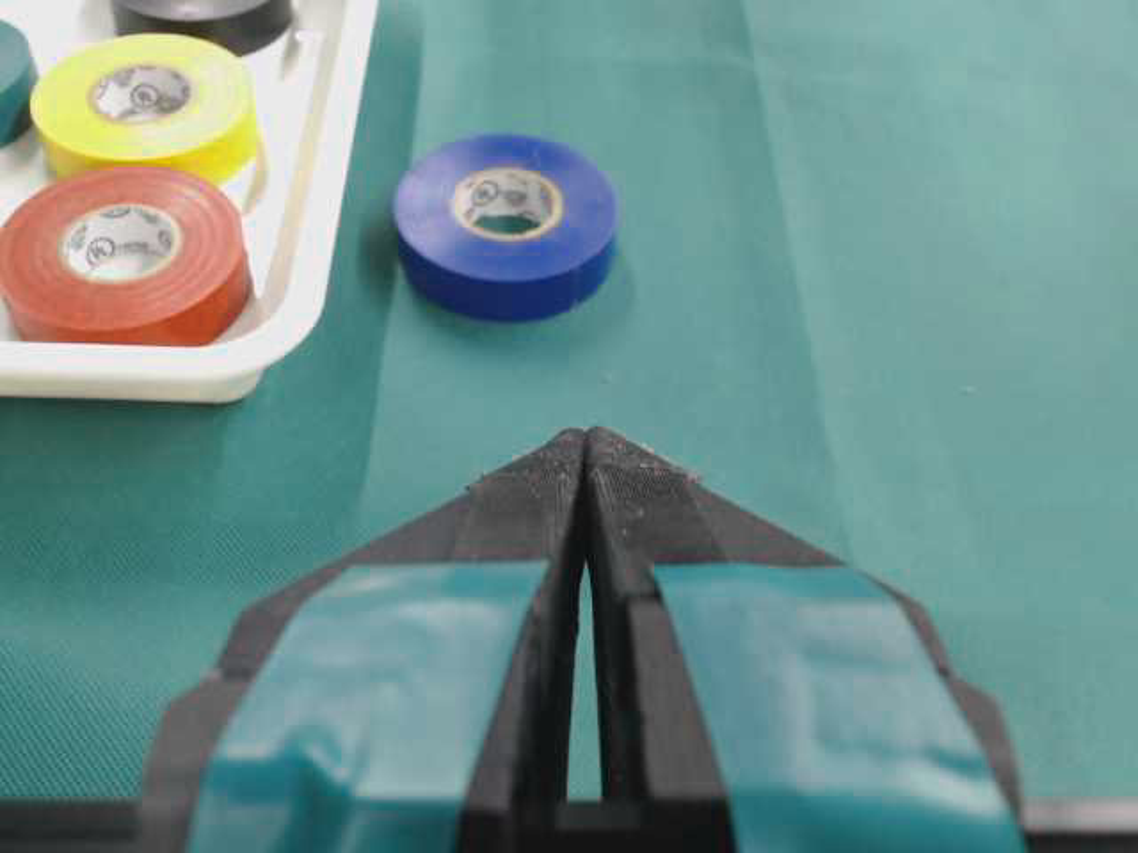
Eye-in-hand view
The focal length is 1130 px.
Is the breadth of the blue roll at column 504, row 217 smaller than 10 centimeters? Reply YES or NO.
YES
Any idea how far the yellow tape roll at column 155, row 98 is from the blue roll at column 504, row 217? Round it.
13 centimeters
